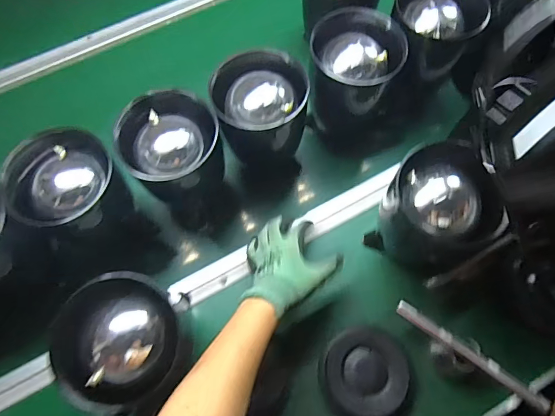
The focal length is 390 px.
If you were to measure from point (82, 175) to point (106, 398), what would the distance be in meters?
0.269

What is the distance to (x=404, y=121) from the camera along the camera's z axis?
0.676 m

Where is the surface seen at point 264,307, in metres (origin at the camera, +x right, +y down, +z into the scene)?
(-0.015, 0.113, 0.439)

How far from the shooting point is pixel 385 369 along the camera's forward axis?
20.77 inches

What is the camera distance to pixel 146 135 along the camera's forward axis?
511mm

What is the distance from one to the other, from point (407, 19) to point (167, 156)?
41.1cm

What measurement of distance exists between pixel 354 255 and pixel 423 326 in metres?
0.147

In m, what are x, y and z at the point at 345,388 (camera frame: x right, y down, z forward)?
(0.091, 0.241, 0.518)

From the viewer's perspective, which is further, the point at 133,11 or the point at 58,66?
the point at 133,11

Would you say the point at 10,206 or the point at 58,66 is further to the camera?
the point at 58,66

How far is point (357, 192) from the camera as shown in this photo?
0.625 m

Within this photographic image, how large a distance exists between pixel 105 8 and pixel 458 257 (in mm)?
903

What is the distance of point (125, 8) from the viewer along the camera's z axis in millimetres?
910

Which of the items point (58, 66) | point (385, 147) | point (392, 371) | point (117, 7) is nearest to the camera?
point (392, 371)

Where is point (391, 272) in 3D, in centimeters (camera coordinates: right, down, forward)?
(17.8, 10.1, 60.5)

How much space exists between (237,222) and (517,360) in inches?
18.43

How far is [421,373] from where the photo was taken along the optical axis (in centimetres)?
54.7

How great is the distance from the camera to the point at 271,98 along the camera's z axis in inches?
20.98

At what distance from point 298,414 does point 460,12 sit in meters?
0.618

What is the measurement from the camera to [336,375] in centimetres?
52.3

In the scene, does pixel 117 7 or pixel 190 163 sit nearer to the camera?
pixel 190 163

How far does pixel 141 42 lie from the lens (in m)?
0.787

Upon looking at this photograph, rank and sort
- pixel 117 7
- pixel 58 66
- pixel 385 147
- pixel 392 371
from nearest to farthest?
pixel 392 371 → pixel 385 147 → pixel 58 66 → pixel 117 7
